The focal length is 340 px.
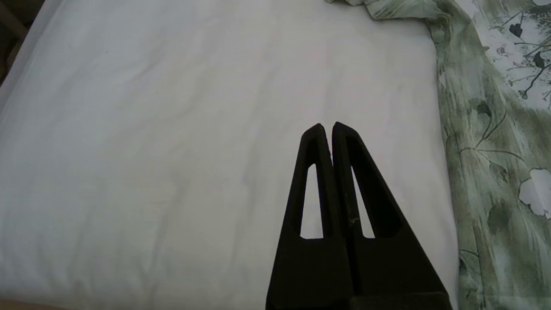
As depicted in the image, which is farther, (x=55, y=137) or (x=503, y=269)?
(x=55, y=137)

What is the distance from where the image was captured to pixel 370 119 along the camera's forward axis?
0.324 meters

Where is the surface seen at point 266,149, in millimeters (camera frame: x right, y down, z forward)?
(-8, -5, 321)

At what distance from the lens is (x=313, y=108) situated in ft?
1.102

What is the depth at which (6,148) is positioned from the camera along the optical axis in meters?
0.342

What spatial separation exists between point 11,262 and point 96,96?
0.167 meters

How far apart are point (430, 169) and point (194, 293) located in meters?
0.226

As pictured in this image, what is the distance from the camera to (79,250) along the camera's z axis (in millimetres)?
298

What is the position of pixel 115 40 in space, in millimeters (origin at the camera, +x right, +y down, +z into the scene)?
(-180, -130, 394)

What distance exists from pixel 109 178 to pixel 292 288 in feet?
0.959

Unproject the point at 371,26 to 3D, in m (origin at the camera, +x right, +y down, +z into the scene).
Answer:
(0.111, -0.148, 0.380)

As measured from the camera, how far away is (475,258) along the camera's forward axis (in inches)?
10.40

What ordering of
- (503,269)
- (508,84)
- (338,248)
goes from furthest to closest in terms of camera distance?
(508,84) → (503,269) → (338,248)

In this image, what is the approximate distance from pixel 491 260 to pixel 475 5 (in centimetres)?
28.2

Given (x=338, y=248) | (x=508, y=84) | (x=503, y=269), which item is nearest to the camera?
(x=338, y=248)

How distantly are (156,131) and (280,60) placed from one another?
0.482ft

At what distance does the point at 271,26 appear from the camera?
38.9 cm

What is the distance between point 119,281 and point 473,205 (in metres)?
0.301

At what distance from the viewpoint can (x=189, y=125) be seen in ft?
1.113

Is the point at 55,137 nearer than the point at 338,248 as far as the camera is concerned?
No

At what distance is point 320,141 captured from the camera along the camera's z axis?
118 millimetres

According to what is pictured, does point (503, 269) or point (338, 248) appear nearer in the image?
point (338, 248)

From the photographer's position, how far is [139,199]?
312mm
